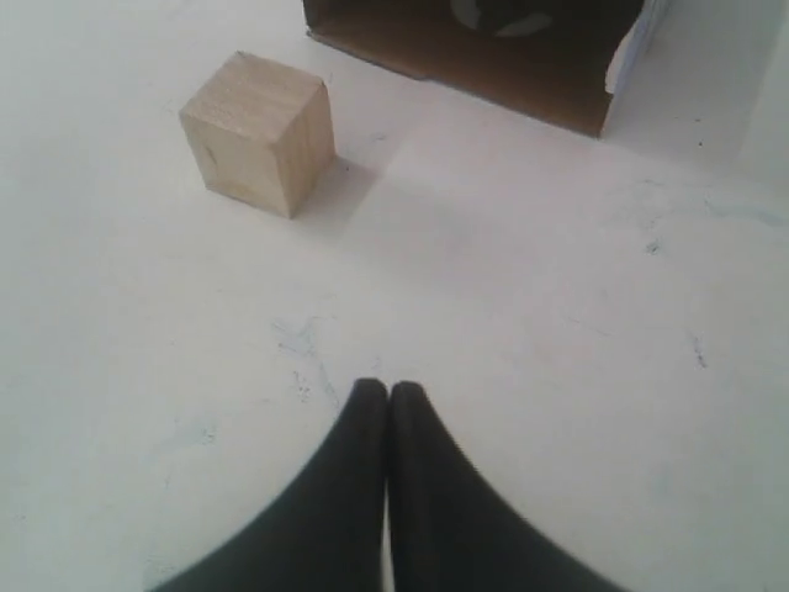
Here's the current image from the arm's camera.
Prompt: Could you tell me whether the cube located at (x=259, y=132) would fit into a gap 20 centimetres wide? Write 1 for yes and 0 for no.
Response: 1

